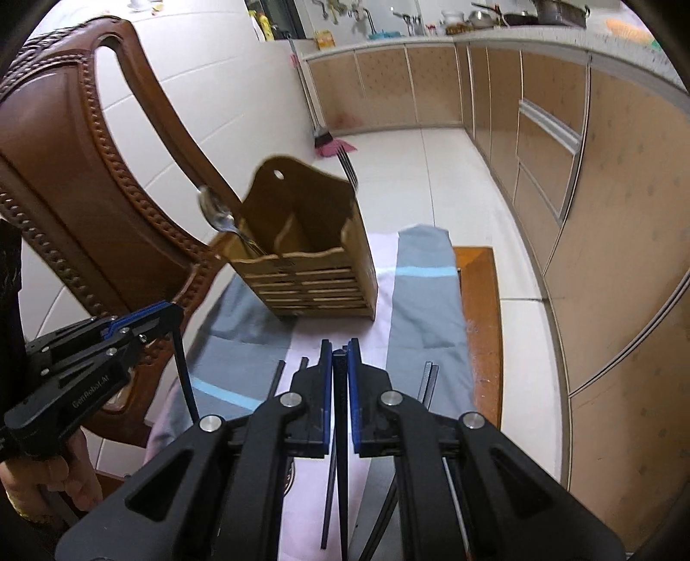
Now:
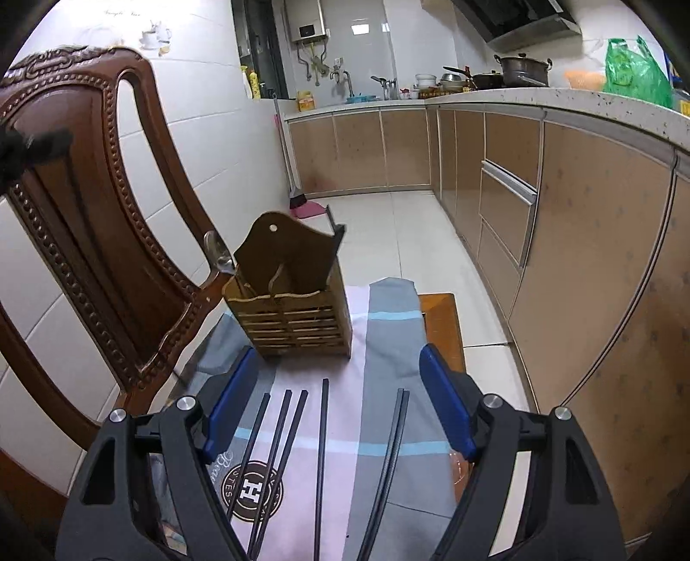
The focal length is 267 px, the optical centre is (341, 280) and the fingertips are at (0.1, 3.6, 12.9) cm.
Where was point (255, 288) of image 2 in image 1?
[263, 246]
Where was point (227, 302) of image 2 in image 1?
[232, 264]
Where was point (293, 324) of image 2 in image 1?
[308, 285]
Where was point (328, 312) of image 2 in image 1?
[347, 273]
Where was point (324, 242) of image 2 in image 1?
[339, 191]
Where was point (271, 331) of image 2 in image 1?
[283, 292]
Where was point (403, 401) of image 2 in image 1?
[431, 378]
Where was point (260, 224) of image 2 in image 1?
[264, 172]
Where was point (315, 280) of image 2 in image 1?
[330, 235]
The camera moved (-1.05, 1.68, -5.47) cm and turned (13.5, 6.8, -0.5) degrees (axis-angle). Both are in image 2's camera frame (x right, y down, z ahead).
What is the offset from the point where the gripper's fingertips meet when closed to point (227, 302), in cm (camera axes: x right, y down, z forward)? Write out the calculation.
Match in image 1: (232, 264)
Lens distortion: small
With the camera's turn undone = (232, 264) rotated by (-13.5, -6.8, 0.5) degrees = (191, 327)
Disparity in x = 191 - 227 = -36 px
Pixels from centre = 191 - 341 = -150 px
Depth = (focal length * move right - pixels from centre * move ahead) / disparity = (267 * (-1.05) - (-150) * (-5.47)) / (-36) = (-280.35 - 820.5) / (-36) = -1100.85 / (-36) = 30.6 cm
Right of the camera ≈ -14.0 cm
Down from the camera ≈ 2.8 cm
From the fingertips = (right, down, depth) - fingertips = (-14.0, 2.8, 30.6) - (0.1, 3.6, 12.9) = (-14.1, -0.8, 17.7) cm
Would the fingertips close on that exact spot? no
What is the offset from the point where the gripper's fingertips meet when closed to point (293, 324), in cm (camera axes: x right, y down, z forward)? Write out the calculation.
Match in image 1: (308, 285)
Lens distortion: small
With the camera's turn undone = (308, 285) rotated by (-13.5, -6.8, 0.5) degrees = (273, 350)
Disparity in y = 350 - 324 = 26 px
Pixels from centre = 350 - 280 = 70 px
Depth = (focal length * move down - pixels from centre * move ahead) / disparity = (267 * 1.68 - 70 * (-5.47)) / 26 = (448.56 - (-382.9)) / 26 = 831.46 / 26 = 32.0 cm
Right of the camera ≈ -5.9 cm
Down from the camera ≈ 5.5 cm
From the fingertips = (right, down, depth) - fingertips = (-5.9, 5.5, 32.0) - (0.1, 3.6, 12.9) = (-6.0, 1.9, 19.1) cm
Would the fingertips close on that exact spot? no
